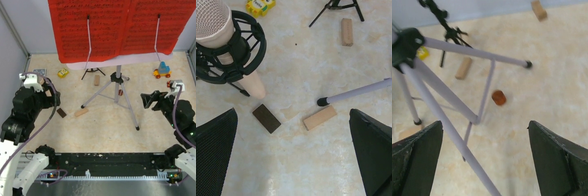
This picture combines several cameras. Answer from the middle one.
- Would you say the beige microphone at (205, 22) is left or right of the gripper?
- Left.
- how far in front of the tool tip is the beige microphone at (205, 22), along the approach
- 0.073 meters.
